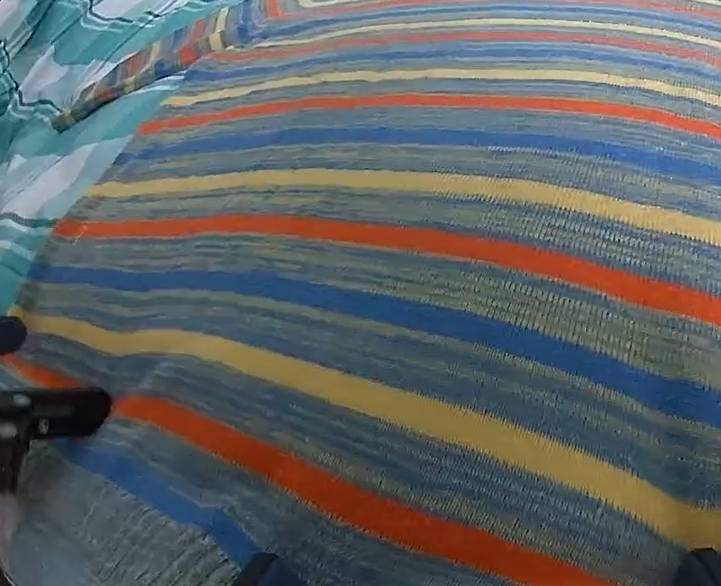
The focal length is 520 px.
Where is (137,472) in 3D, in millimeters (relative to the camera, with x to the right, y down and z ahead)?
(-68, 47, 136)

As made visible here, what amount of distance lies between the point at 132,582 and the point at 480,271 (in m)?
0.127

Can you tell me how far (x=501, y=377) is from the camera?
11.6cm

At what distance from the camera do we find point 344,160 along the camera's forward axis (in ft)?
0.647

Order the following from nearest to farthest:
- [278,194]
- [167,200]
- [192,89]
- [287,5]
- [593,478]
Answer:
[593,478] → [278,194] → [167,200] → [192,89] → [287,5]

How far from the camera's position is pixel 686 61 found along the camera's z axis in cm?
19.1

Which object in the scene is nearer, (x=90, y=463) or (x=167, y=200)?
(x=90, y=463)

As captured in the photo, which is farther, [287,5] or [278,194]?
[287,5]

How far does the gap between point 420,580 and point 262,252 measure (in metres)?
0.119

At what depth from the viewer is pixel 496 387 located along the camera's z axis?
11.5cm

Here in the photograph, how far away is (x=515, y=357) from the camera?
11.8 centimetres

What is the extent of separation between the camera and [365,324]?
0.460 ft

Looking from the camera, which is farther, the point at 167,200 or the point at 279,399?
the point at 167,200

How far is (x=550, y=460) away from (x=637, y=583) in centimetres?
3.2

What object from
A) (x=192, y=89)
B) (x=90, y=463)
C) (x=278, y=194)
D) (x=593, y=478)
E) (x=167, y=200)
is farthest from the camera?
(x=192, y=89)

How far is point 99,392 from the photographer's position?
16.4 centimetres

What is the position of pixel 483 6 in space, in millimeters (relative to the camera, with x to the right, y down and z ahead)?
(63, -183, 284)

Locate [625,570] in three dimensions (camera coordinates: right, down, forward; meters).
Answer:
(0.050, 0.052, 0.079)

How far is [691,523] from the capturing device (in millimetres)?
80

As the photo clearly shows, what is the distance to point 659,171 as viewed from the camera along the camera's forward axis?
145mm

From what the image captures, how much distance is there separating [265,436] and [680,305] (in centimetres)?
11.1

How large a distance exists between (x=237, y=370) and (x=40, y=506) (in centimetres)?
9.1

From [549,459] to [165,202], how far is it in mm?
203
